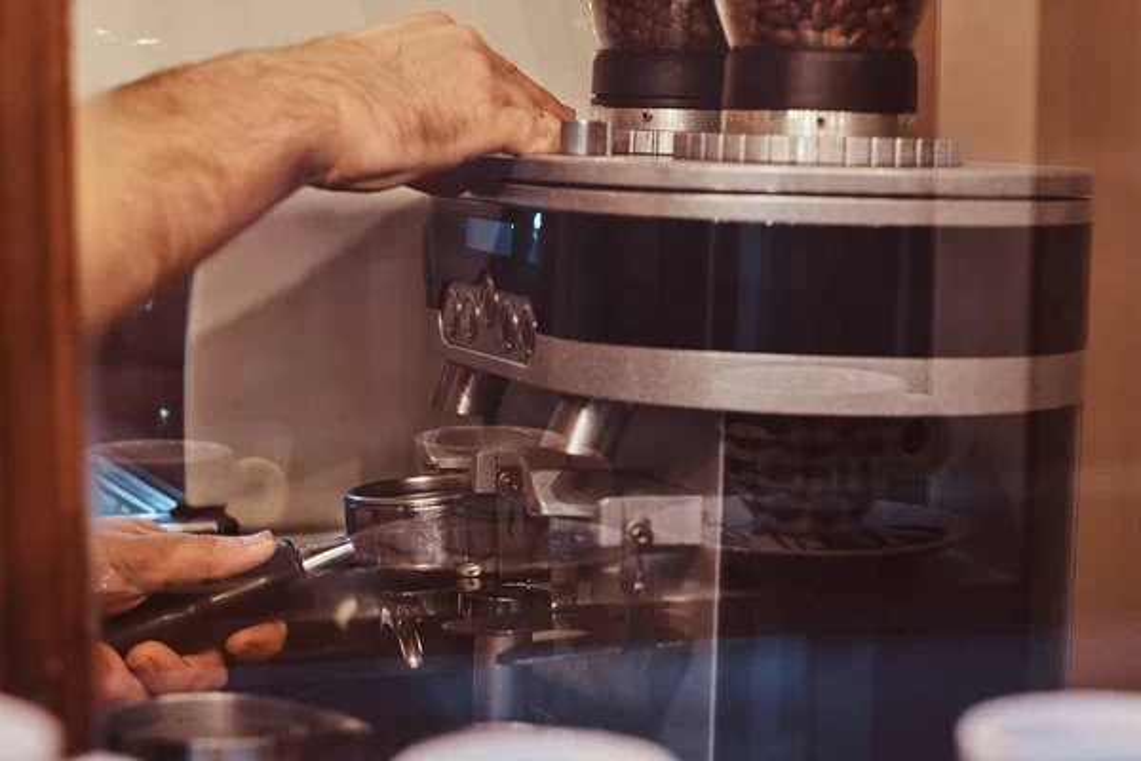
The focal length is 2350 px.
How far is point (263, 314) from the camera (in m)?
1.228
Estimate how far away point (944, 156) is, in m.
0.915
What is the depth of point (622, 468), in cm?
91.4
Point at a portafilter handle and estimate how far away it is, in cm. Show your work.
Location: (225, 602)
Edge pixels: (107, 643), (352, 552)
Span in pixels = √((352 - 107)² + (643 - 552)²) = 261 px
Real span ≈ 11.0 cm
Distance from the camera = focal length · real span / span in pixels = 2350 · 11.0 / 261 = 99.0 cm
